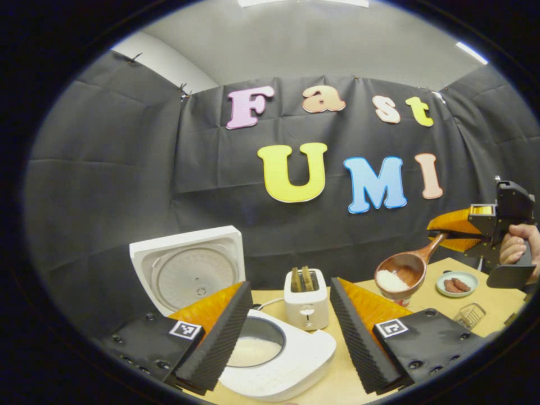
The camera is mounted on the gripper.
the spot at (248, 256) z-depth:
914 mm
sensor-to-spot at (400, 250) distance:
790 mm
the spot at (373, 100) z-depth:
820 mm
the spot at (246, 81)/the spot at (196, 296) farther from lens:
The spot at (246, 81)
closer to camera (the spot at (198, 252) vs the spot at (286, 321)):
The spot at (198, 252)
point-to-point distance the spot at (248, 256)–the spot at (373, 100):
1308 mm
